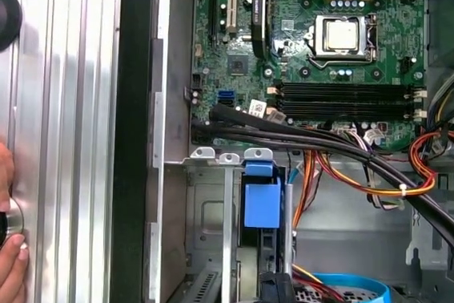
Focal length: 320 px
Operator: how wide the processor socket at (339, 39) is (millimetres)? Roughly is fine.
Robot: 49 mm.
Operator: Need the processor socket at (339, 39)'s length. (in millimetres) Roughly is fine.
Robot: 72 mm.
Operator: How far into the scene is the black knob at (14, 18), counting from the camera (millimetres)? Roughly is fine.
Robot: 361 mm.
